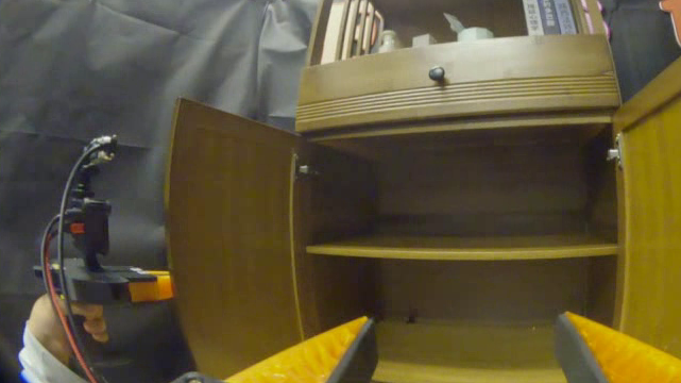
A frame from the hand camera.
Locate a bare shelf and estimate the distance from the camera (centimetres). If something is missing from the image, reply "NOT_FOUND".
(460, 248), 63.7 cm
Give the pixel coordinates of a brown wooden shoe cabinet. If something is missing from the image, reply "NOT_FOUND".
(460, 87)
